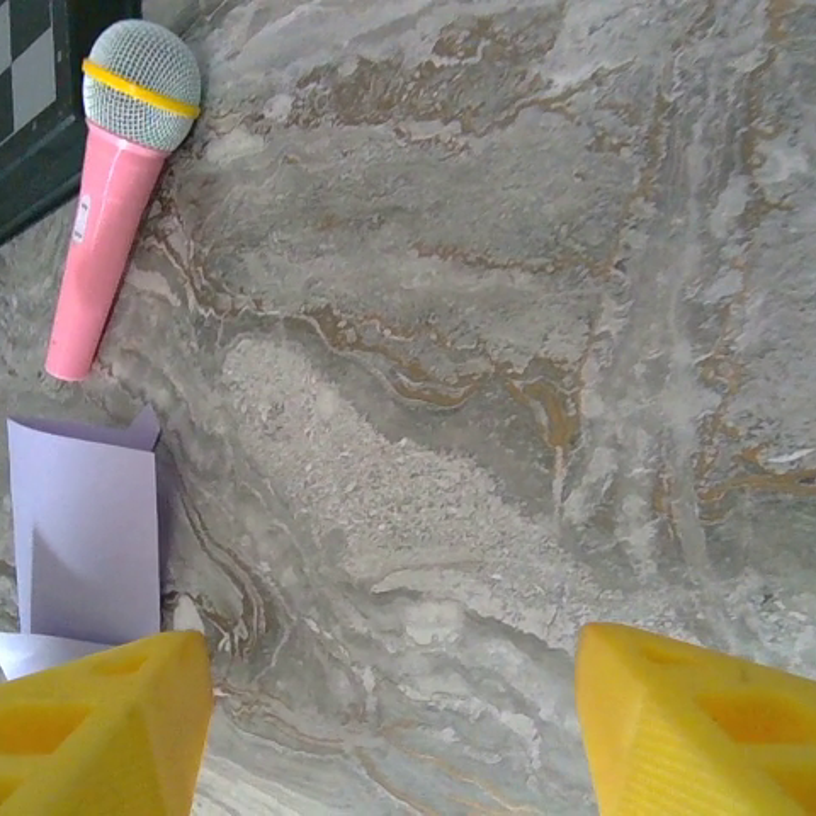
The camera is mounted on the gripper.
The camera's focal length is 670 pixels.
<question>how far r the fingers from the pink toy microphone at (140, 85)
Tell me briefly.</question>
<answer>Close to 11.1 inches.</answer>
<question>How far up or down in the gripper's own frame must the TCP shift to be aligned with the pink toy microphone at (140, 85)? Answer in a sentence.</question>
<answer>You'd move 3.0 inches up.</answer>
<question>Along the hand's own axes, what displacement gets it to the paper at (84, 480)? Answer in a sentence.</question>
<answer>It's 5.7 inches to the left, 3.7 inches down and 8.0 inches forward in the gripper's frame.</answer>
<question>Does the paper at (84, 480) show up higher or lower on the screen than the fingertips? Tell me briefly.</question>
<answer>In the picture, the paper at (84, 480) appears higher than the fingertips.</answer>
